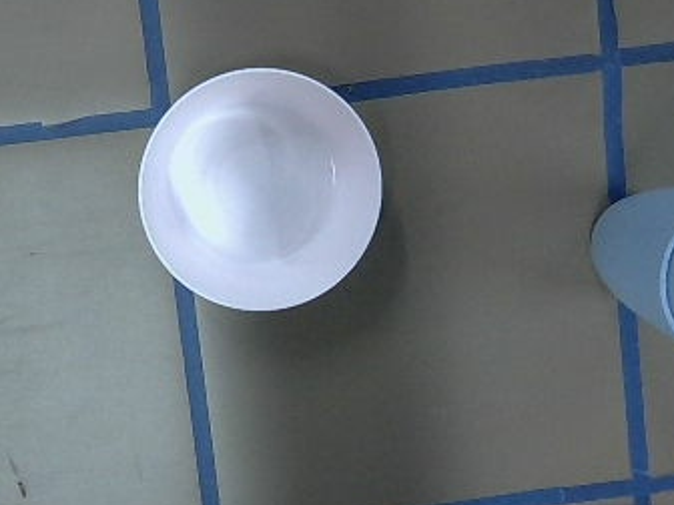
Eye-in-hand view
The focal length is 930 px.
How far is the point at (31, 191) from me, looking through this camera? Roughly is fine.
48 cm
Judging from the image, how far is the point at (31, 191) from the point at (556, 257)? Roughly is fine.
28 cm
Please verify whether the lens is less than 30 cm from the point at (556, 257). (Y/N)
N
